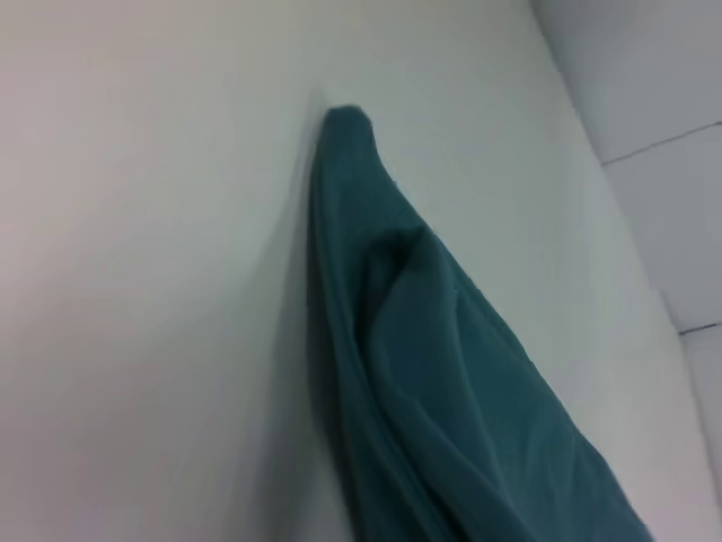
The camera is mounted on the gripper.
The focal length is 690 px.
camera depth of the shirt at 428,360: 0.254 metres
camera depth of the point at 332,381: 0.230 metres
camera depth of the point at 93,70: 0.178 metres
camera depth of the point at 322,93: 0.288 metres
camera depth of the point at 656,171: 0.960 metres
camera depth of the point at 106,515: 0.145 metres
